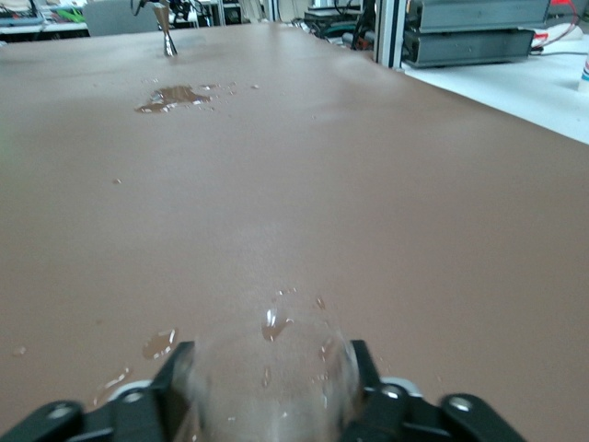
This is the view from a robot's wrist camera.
Q1. How far to go forward till I'm level with the cup at pixel [268, 373]?
A1. 0.007 m.

Q2. Need the left-right offset of the cup at pixel [268, 373] wrt the fingertips.
A2. Left 0.003 m.

